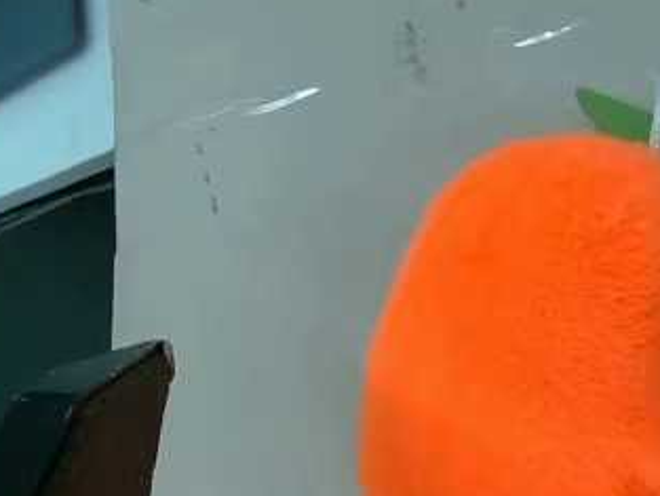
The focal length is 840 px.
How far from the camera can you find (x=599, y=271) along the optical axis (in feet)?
0.350

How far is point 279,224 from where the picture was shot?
0.674 feet

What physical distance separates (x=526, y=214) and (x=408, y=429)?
0.036 meters

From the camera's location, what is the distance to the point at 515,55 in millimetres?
184

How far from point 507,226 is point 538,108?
0.224ft

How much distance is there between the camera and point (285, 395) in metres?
0.190

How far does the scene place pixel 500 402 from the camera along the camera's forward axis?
0.369ft

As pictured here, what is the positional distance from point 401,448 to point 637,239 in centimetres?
4.6

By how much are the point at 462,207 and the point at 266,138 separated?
0.324 ft

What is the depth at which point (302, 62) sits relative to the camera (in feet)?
0.707

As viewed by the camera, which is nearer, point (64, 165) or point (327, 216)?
point (327, 216)

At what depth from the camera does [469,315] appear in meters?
0.118

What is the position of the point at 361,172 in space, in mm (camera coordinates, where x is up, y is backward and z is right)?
(17, -197, 8)

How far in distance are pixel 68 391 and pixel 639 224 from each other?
72mm

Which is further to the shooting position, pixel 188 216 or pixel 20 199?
pixel 20 199

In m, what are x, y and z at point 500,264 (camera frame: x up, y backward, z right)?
(-0.002, -0.116, 0.024)

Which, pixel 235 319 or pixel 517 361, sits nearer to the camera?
pixel 517 361

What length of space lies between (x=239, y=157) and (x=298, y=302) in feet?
0.148

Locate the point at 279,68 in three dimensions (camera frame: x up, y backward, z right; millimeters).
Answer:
(46, -219, -13)

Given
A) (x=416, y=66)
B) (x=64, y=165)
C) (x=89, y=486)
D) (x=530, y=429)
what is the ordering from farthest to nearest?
(x=64, y=165) > (x=416, y=66) > (x=530, y=429) > (x=89, y=486)

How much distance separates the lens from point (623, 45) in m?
0.170

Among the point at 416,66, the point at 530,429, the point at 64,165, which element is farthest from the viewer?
the point at 64,165

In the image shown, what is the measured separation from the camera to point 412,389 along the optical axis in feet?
0.406
